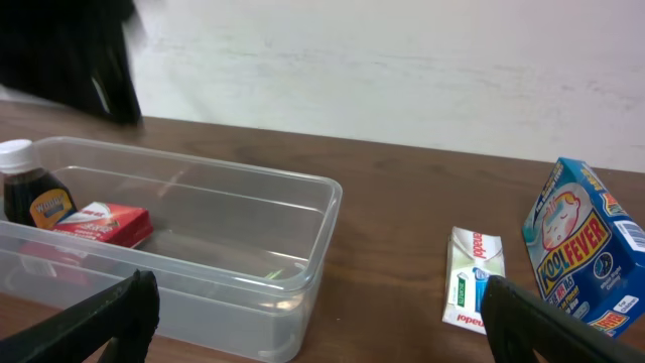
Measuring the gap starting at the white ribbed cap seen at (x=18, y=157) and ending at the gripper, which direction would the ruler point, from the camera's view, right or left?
Right
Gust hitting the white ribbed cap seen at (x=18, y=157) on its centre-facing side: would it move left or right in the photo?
Left
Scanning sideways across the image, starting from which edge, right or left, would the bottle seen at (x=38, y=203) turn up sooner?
Left
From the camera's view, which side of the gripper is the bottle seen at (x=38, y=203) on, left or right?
Left
